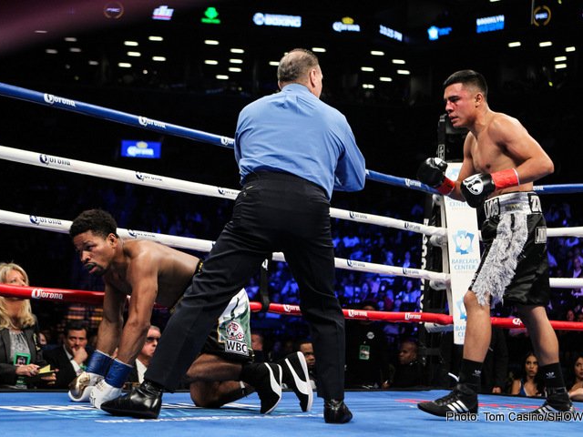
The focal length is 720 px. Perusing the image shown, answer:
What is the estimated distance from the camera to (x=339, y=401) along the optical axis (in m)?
2.00

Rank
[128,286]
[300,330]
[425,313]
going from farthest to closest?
[300,330]
[425,313]
[128,286]

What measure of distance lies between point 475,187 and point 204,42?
1545cm

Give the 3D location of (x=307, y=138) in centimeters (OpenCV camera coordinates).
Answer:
(4, -22, 203)

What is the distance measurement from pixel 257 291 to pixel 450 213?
10.0 metres

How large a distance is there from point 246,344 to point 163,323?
8.61 metres

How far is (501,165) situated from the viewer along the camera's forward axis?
8.41ft

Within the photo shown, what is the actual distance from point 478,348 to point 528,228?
1.52 feet

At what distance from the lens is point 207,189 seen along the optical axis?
278 cm

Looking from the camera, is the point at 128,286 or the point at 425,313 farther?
the point at 425,313

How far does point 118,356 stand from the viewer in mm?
2084

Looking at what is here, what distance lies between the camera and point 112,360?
226 centimetres

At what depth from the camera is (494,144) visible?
8.46ft

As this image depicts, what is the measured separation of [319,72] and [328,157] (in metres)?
0.28

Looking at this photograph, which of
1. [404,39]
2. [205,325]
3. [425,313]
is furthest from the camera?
[404,39]

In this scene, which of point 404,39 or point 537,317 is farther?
point 404,39

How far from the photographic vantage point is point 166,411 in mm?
2133

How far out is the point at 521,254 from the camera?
249cm

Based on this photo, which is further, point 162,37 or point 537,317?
point 162,37

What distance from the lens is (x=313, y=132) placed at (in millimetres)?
2048

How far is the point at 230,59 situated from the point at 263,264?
1535 cm

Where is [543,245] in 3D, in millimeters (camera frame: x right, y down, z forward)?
(887, 95, 2533)

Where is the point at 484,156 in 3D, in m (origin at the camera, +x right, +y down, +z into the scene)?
(0.70, -0.23, 2.62)
